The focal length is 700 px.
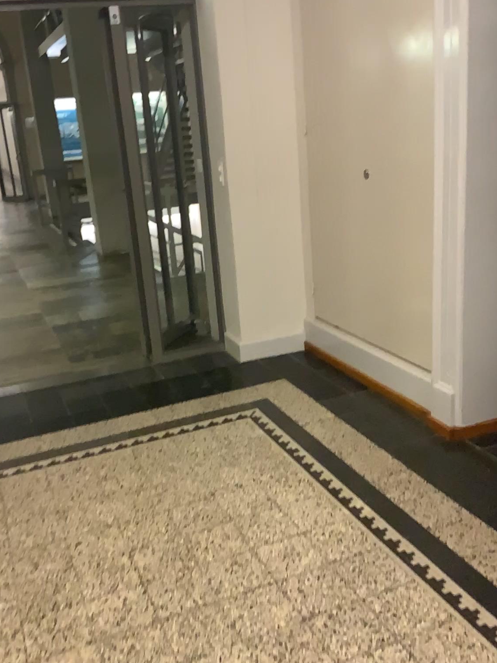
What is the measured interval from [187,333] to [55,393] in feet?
3.51

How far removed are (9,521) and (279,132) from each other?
2609 mm

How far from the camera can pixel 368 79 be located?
3355 millimetres

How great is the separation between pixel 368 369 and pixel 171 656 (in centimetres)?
213

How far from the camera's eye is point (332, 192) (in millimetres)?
3930

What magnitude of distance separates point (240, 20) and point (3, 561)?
2984mm

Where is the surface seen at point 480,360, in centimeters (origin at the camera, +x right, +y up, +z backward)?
(101, -12, -310)

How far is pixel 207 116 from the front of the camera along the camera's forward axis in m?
4.07

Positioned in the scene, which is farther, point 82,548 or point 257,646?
point 82,548

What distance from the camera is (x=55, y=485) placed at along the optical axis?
9.98 ft

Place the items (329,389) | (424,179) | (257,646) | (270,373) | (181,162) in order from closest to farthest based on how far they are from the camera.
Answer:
(257,646) → (424,179) → (329,389) → (270,373) → (181,162)

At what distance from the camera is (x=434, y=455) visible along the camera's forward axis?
10.0 ft

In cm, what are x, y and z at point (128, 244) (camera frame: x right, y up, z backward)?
(-75, 54, -434)

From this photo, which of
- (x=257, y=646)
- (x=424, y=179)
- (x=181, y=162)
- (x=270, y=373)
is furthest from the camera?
(x=181, y=162)

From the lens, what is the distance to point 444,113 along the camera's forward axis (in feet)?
9.37

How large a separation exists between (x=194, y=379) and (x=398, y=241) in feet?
4.93

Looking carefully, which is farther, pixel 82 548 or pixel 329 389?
pixel 329 389

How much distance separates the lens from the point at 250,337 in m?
4.42

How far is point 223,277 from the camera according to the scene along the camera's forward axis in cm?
430

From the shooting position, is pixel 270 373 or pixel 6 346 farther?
pixel 6 346

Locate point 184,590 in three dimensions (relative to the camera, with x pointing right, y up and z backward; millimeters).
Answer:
(-211, -850, -2302)

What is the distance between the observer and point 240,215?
415cm

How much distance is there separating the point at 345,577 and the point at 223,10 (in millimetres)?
2965
